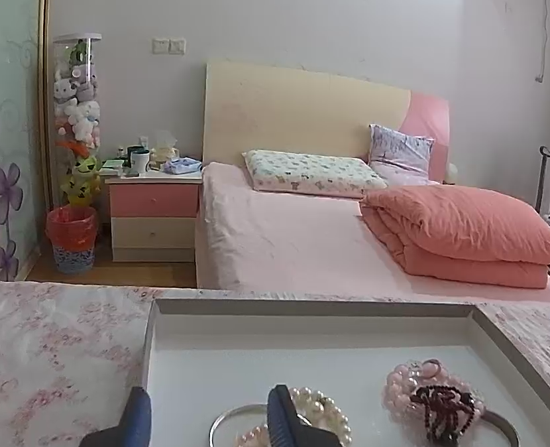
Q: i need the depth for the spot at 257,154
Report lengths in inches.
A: Around 81.2 in
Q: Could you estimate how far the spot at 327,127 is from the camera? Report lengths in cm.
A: Around 226.0 cm
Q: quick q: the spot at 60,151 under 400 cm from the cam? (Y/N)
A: Y
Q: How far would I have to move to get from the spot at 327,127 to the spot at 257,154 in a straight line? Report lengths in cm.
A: Around 47.5 cm
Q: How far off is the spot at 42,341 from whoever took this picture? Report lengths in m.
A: Around 0.293 m
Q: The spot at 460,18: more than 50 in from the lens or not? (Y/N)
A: Y
